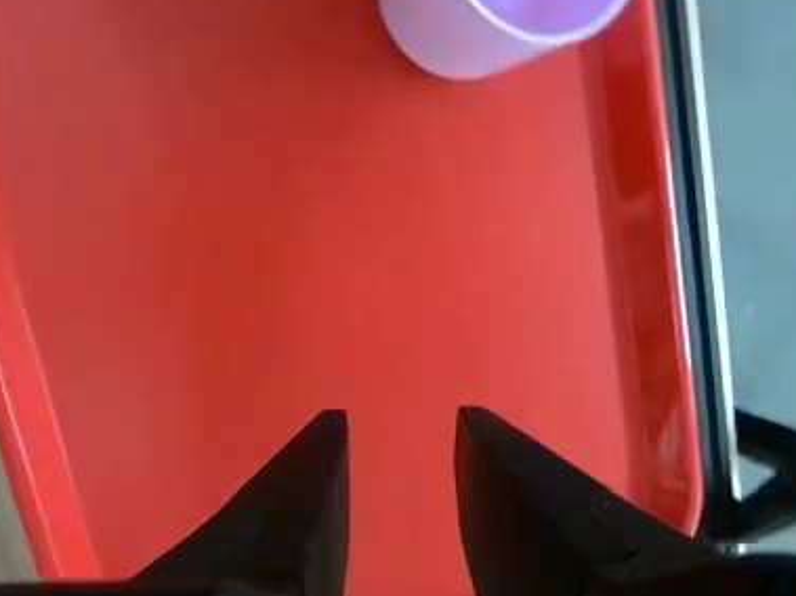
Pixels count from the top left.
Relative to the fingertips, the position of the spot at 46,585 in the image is lower.
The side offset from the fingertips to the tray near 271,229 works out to 4.3 centimetres to the left.
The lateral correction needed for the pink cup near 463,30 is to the right.
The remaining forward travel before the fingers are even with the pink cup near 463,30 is 19.9 centimetres.
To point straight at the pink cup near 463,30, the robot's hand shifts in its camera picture up.
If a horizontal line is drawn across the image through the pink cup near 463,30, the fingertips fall below it.
